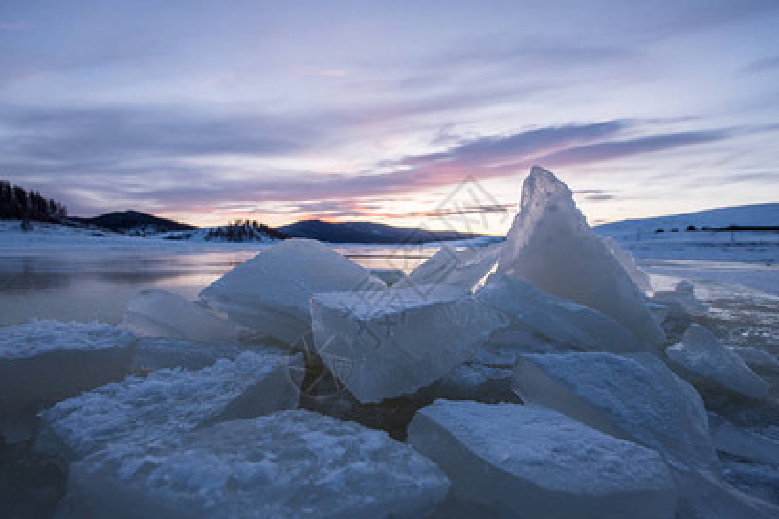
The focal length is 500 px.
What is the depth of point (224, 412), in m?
1.142
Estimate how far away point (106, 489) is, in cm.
81.0
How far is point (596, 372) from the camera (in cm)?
128.6
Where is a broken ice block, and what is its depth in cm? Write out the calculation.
Pixel: (542, 464)
Edge pixels: (410, 428), (674, 498)
Size in the image = sqrt((674 - 410)**2 + (498 - 428)**2) = 273 px
True size ~ 50.0 cm
Distance = focal length * true size / size in the image = 500 * 50.0 / 273 = 91.6 cm
